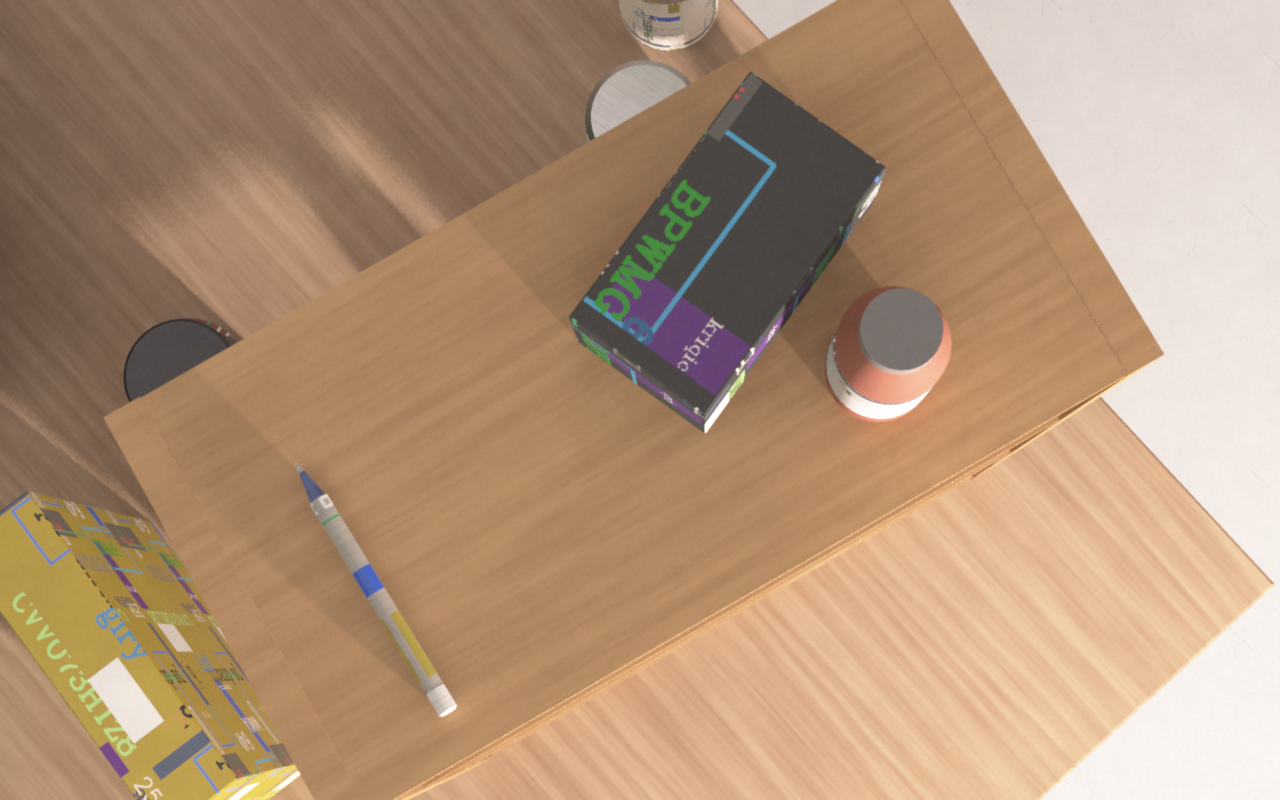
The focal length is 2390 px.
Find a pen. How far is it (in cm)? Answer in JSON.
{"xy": [378, 596], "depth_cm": 97.5}
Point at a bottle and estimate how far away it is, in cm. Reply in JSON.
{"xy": [887, 353], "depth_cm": 86.5}
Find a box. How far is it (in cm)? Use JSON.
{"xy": [727, 252], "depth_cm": 91.9}
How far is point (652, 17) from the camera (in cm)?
151.8
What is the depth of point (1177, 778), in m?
2.236
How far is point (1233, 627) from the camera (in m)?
2.250
